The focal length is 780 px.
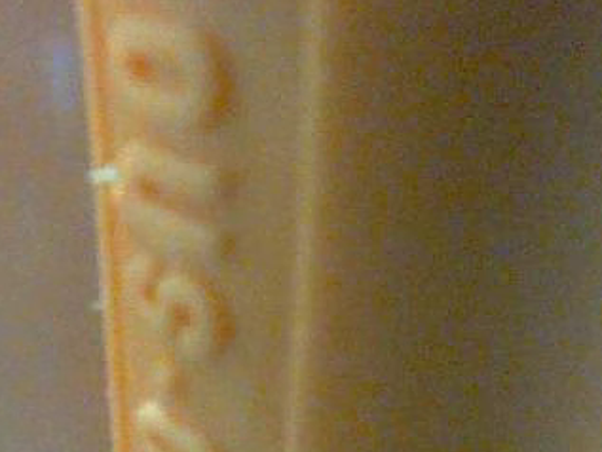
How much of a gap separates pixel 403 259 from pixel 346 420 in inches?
0.49

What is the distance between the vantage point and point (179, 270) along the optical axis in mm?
55

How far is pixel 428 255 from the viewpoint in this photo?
48mm

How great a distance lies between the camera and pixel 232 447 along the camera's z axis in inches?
2.27

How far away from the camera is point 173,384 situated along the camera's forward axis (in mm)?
59

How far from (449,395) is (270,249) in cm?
1.5

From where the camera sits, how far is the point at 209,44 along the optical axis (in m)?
0.049

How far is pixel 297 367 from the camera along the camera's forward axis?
53mm

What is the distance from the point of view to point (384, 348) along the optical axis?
0.050 meters

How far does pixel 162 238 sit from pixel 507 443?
2.8cm

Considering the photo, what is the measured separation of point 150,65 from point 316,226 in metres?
0.015

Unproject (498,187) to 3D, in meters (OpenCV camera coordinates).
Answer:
(0.011, -0.002, 0.047)

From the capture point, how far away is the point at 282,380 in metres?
0.054

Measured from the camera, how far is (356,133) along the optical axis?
0.047 meters

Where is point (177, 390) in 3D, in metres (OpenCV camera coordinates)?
(-0.010, 0.013, 0.059)

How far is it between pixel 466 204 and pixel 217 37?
18mm

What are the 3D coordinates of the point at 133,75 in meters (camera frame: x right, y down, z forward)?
(-0.011, -0.010, 0.053)

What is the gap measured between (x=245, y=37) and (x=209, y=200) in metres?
0.011
